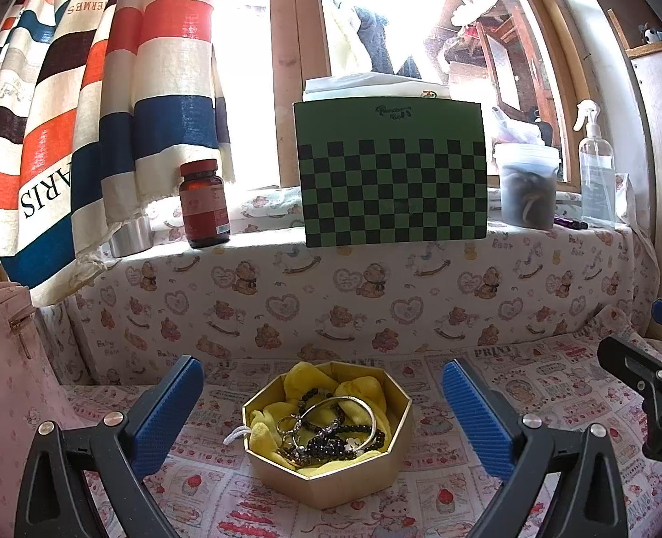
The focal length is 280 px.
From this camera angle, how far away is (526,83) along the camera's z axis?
0.759 meters

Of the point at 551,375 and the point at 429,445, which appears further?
the point at 551,375

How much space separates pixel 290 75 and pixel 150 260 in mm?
348

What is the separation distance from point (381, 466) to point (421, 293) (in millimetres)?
188

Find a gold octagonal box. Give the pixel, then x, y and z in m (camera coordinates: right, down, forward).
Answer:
(322, 481), at (-0.003, 0.119, 0.127)

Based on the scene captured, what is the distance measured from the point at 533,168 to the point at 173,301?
1.540 feet

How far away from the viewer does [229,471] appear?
0.544 feet

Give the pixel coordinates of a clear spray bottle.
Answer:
(597,172)

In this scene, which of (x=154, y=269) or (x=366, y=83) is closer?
(x=366, y=83)

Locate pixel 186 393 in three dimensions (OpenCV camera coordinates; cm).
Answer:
(-4.9, 4.2, 8.0)

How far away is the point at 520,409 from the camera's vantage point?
195 mm

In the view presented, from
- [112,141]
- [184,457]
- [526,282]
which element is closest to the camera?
[184,457]

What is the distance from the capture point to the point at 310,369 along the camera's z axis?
9.15 inches

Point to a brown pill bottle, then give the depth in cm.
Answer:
[205, 206], 29.6 cm

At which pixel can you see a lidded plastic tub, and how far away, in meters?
[528,183], 0.275 meters

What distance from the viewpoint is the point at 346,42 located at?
54.3 centimetres

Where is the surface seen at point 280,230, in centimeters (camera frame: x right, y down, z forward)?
(-6.2, -4.8, 34.9)

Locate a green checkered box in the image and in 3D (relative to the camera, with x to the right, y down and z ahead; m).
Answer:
[394,176], at (0.055, -0.080, 0.232)

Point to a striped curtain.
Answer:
(92, 107)

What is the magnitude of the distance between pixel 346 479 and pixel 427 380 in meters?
0.167

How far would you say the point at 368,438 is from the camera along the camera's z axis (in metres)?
0.165

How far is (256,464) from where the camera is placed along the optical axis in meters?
0.149

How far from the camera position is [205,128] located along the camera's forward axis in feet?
0.924
